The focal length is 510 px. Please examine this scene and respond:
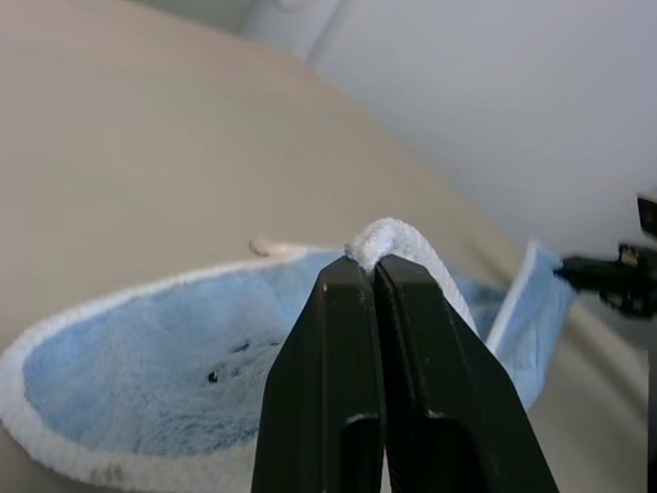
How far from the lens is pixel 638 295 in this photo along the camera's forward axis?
426 mm

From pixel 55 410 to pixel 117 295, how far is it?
6.2 centimetres

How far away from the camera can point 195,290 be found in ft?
0.840

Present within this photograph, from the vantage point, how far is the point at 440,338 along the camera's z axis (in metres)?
0.070

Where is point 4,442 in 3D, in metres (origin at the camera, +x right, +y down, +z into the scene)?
(-0.109, 0.066, 0.167)

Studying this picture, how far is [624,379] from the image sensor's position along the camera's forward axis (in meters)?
0.553

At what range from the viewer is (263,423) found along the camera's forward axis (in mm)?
63

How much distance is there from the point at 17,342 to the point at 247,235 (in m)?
0.172

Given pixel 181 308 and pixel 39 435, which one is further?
pixel 181 308

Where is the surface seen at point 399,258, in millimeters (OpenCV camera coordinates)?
(13, 2, 92)

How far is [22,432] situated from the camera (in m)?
0.167

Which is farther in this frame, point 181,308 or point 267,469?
point 181,308

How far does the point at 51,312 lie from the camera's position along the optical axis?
0.210m

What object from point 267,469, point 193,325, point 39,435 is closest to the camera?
point 267,469

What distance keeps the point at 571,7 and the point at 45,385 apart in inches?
36.13

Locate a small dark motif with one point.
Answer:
(238,348)

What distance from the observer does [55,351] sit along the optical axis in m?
0.193

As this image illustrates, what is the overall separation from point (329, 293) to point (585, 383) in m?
0.492
